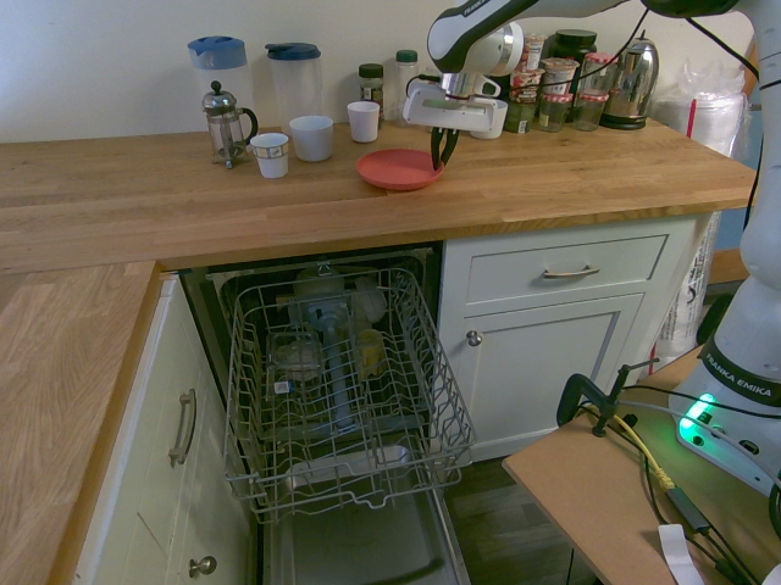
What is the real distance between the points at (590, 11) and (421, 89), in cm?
36.1
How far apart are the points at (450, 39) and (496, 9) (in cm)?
9.6
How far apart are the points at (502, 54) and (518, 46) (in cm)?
3.3
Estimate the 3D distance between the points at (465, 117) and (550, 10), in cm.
34.0
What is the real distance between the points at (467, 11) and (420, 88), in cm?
21.8
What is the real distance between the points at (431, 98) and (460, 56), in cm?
17.9
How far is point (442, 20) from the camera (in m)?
0.81
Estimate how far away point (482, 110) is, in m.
1.02
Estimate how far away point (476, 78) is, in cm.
95.1
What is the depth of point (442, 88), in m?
0.97
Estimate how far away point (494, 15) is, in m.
0.72
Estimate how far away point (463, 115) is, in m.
1.01
